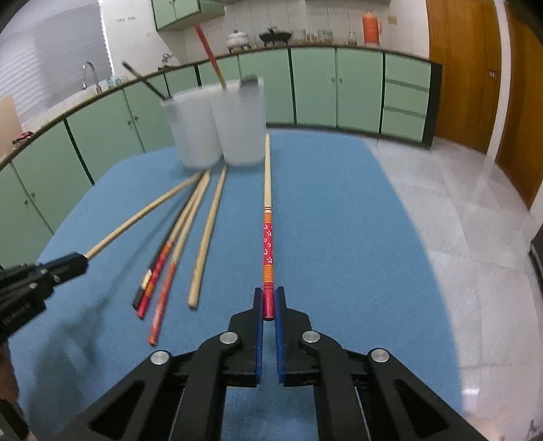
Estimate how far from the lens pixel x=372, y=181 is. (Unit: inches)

10.6in.

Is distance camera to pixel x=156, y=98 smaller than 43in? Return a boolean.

False

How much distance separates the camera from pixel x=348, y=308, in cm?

14.9cm.

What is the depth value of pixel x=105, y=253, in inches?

8.6in.

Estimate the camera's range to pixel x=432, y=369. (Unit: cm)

9.9cm.

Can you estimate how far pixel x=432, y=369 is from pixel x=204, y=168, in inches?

14.8in.

